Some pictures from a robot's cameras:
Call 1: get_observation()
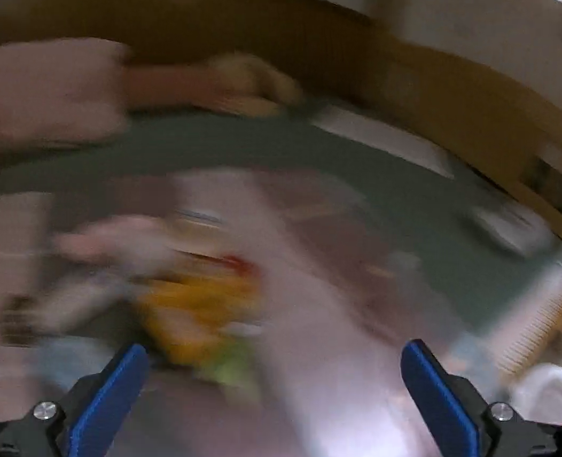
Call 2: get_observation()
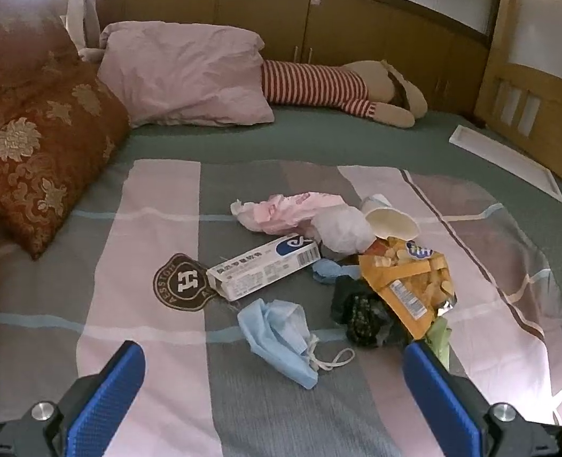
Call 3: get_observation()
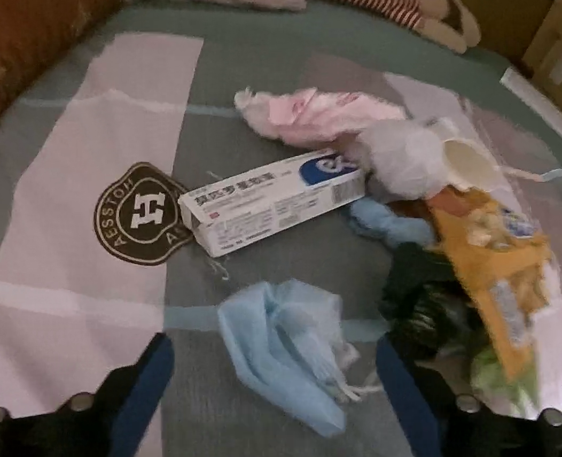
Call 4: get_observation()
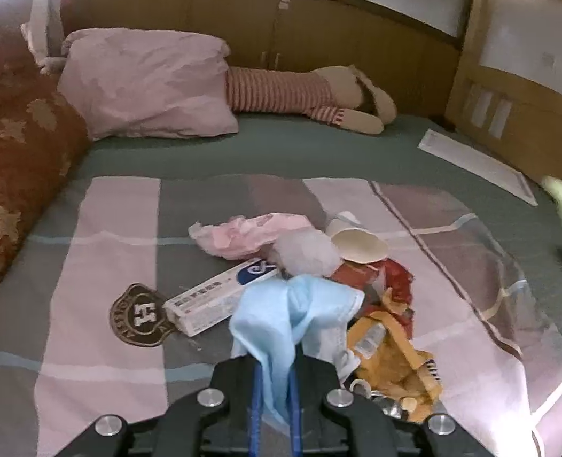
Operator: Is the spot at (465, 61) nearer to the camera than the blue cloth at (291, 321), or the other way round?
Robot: the blue cloth at (291, 321)
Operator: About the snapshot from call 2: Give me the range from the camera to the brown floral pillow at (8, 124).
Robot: 31.7 cm
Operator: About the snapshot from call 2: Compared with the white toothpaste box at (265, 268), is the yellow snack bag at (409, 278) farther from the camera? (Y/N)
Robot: N
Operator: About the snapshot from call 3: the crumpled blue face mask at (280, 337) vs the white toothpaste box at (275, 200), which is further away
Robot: the white toothpaste box
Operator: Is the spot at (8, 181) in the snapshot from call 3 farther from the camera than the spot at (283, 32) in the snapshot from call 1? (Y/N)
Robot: N
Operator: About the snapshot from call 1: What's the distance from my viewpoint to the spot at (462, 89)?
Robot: 121.6 cm
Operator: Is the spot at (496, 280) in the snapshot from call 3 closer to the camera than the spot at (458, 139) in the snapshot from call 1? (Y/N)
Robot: Y
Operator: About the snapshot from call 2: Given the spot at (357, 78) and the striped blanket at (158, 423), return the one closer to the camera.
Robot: the striped blanket at (158, 423)
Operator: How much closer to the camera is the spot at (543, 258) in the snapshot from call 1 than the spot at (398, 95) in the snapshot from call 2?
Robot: 30.6 cm
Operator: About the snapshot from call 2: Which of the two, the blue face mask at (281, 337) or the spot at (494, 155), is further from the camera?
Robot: the spot at (494, 155)
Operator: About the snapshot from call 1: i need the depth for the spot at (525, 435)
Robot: 5.0 cm
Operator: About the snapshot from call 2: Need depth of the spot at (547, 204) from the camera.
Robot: 78.8 cm
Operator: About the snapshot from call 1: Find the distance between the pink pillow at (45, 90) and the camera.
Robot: 65.0 cm
